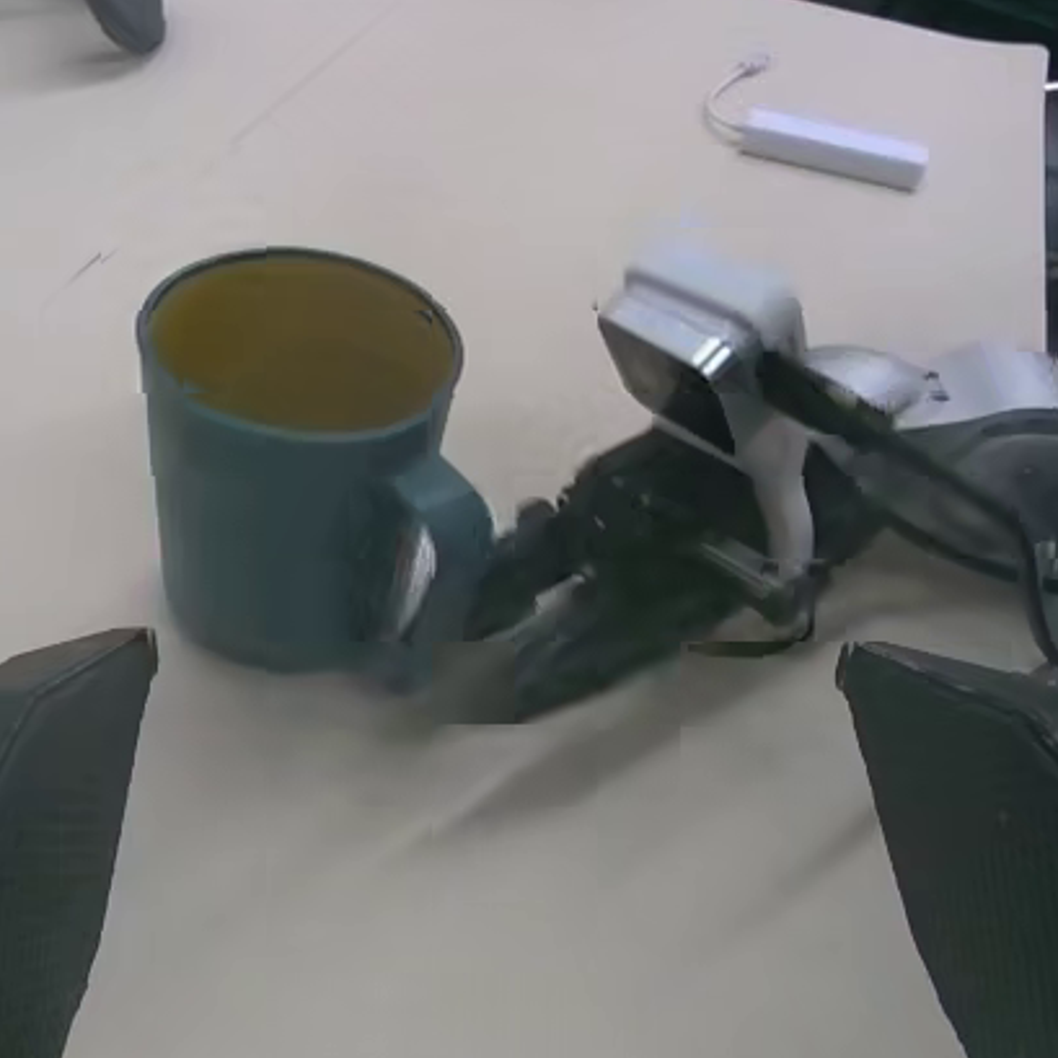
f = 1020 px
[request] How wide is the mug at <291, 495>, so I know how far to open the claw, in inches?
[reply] Just about 3.0 inches.
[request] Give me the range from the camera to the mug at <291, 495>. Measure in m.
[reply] I'd say 0.255 metres.
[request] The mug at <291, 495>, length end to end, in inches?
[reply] It's about 4.7 inches long.
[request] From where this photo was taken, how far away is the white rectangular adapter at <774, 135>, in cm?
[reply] It's 54.8 centimetres away.
